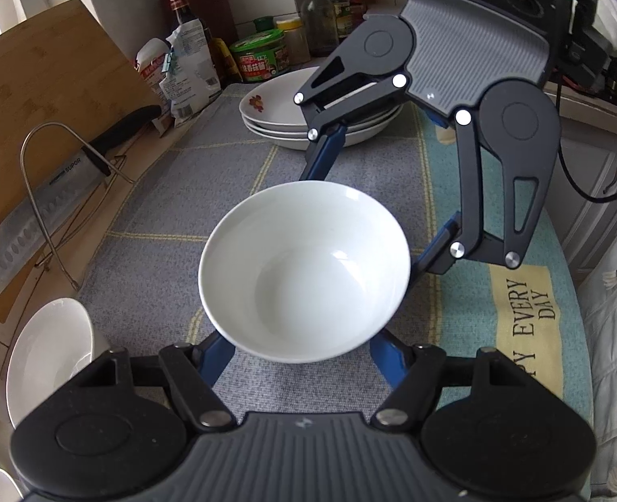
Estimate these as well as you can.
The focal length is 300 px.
How far is the surface at 312,28 from me, looking through this camera (centimetres)? Reply in plain English.
47.9 centimetres, roughly.
Which would the camera see as farther away: the surface at 85,108 or the surface at 150,325? Reply in plain English.
The surface at 85,108 sits farther back.
From this vantage point, how far off is the surface at 533,325 (centimetres)? Reply in plain English.
15.0 centimetres.
Looking at this photo, what's the depth of the surface at 542,184 (centimetres)? Reply in plain English.
Depth: 9.8 centimetres.
Distance of the surface at 150,325 relative to the surface at 533,325 (centimetres)? Reply in plain English.
Straight line: 27.0 centimetres.
Depth reading at the surface at 101,44 (centimetres)? Reply in plain English.
About 26.1 centimetres.
